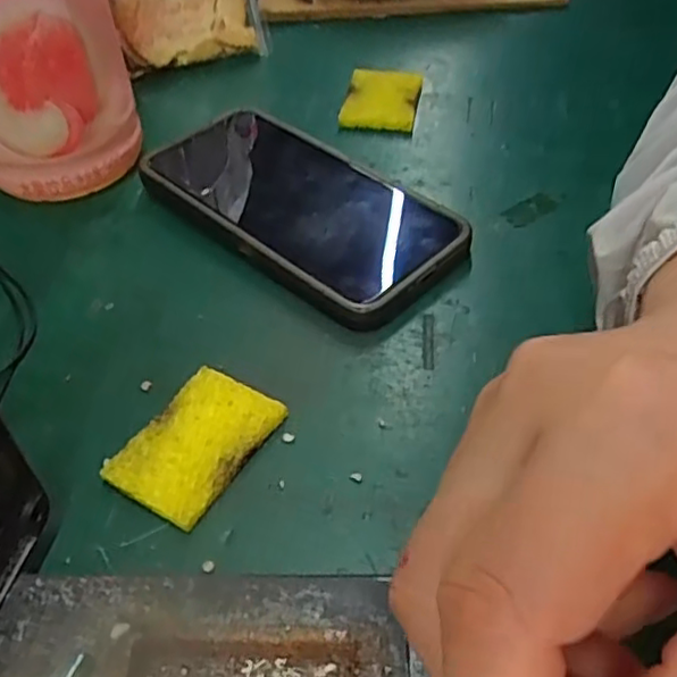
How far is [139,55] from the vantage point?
17.00 inches

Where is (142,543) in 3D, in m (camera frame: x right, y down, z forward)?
(-0.063, 0.066, 0.232)

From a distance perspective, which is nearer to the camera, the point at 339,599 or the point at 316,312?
the point at 339,599

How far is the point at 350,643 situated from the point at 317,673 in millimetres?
13

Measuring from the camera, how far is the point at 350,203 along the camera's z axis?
32.9 cm

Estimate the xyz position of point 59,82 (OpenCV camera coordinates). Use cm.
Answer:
(-12.3, -11.3, 31.9)

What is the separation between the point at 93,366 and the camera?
0.935 feet

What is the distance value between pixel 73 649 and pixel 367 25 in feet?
1.381

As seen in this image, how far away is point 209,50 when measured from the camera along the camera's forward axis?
44.6 centimetres

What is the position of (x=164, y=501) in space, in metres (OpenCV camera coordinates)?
(-0.057, 0.054, 0.237)

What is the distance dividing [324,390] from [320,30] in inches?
12.06

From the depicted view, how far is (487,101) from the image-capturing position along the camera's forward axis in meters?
0.410

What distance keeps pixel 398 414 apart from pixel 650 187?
4.47 inches

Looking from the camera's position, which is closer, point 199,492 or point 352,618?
point 352,618

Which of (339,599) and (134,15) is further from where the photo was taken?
(134,15)

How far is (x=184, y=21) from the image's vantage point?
434mm

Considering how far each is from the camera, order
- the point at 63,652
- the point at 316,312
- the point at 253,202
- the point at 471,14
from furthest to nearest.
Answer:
the point at 471,14 > the point at 253,202 > the point at 316,312 > the point at 63,652

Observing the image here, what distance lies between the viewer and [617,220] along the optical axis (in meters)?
0.230

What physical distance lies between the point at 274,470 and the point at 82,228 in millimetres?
175

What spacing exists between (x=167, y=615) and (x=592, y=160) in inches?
11.67

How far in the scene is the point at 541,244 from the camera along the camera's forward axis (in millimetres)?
325

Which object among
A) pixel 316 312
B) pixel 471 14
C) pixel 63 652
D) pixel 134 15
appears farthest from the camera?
pixel 471 14

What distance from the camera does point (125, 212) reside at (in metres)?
0.354
